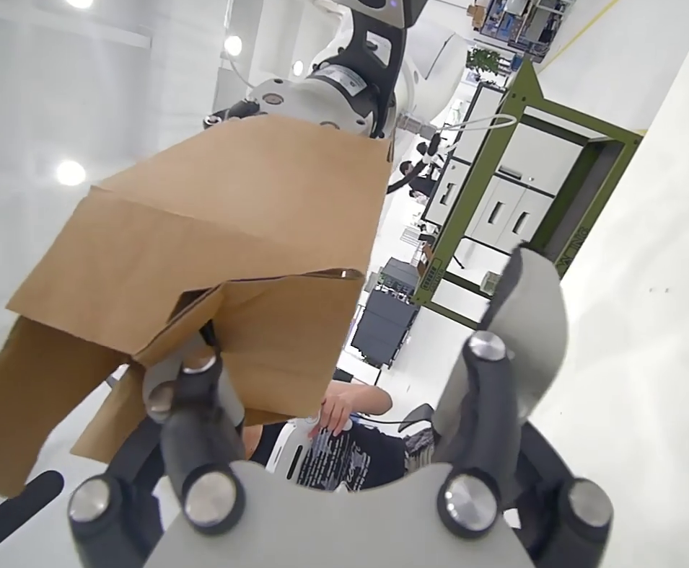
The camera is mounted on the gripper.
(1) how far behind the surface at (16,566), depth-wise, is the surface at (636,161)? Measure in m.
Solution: Roughly 0.19m
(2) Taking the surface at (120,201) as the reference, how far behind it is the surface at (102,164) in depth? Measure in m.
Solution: Roughly 3.57m
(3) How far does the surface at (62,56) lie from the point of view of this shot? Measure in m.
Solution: Roughly 2.97m
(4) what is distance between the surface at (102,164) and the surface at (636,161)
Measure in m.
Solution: Roughly 4.61m
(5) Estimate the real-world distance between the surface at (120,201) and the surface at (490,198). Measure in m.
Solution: Roughly 1.87m
